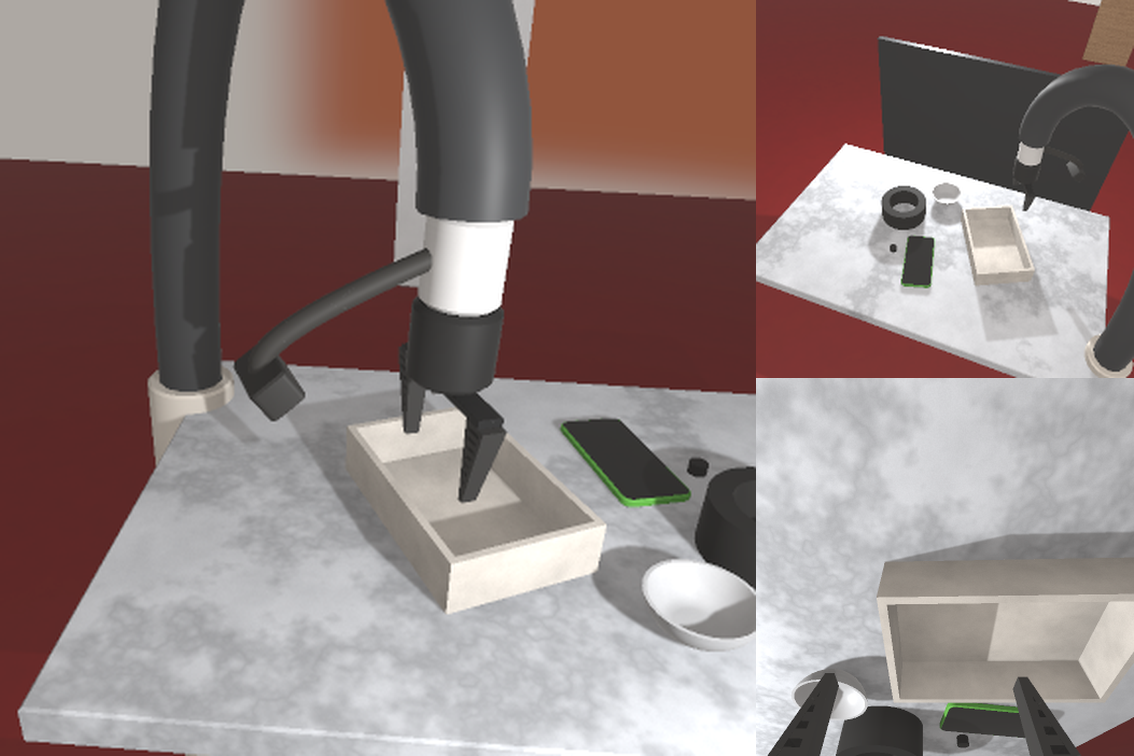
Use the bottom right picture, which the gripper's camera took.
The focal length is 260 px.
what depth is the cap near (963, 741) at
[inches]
14.6 inches
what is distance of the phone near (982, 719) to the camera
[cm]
34.1 centimetres
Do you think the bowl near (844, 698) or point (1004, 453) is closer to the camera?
point (1004, 453)
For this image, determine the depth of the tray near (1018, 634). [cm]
26.1 centimetres
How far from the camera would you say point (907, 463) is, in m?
0.170 metres
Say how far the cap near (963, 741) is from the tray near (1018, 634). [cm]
22.6 centimetres
